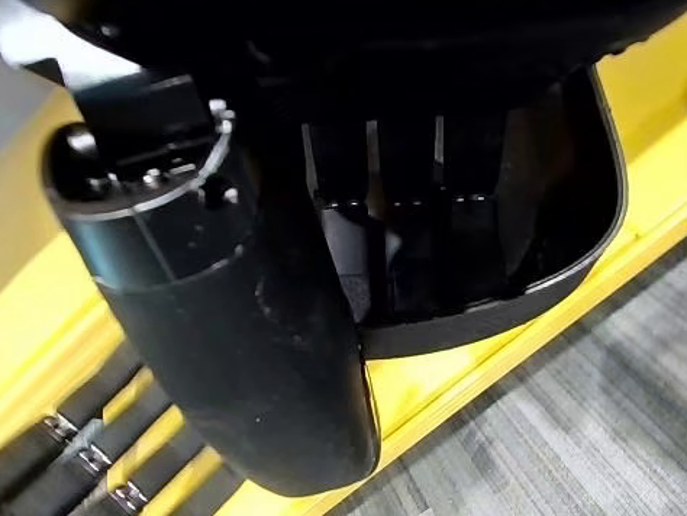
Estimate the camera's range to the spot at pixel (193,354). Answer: approximately 6.1 centimeters
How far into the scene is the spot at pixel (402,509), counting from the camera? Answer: approximately 60.4 centimeters
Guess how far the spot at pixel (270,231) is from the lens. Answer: approximately 5.9 centimeters
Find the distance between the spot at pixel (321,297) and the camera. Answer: approximately 6.9 centimeters
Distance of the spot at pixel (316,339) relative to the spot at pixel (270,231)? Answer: approximately 2.0 centimeters
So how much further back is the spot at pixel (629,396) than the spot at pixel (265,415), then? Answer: approximately 46.4 centimeters
